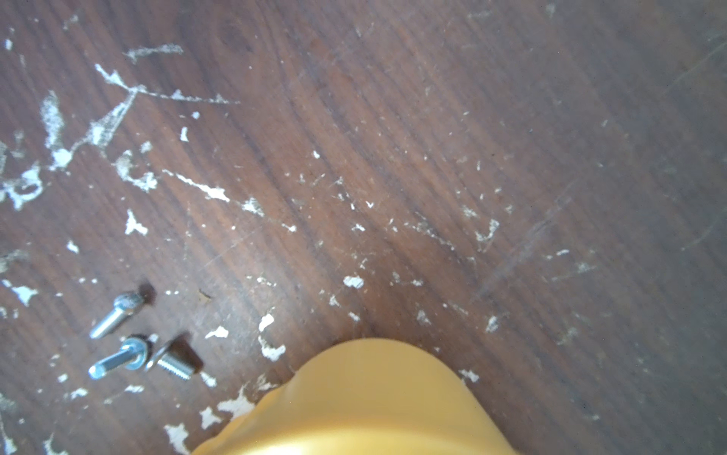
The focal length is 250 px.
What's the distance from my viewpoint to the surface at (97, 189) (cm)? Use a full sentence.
From where the picture was taken, the surface at (97, 189) is about 10.8 cm away.
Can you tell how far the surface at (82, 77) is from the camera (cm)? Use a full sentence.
From the lens, the surface at (82, 77) is about 11.0 cm away.
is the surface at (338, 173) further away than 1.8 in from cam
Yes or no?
Yes
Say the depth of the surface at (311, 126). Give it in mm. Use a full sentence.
Along the camera's viewing axis, the surface at (311, 126) is 104 mm out.
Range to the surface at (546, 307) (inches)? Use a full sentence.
The estimated depth of the surface at (546, 307) from the camera is 3.8 in.
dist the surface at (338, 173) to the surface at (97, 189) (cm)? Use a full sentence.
The real-world distance between the surface at (338, 173) and the surface at (97, 189) is approximately 10.4 cm.
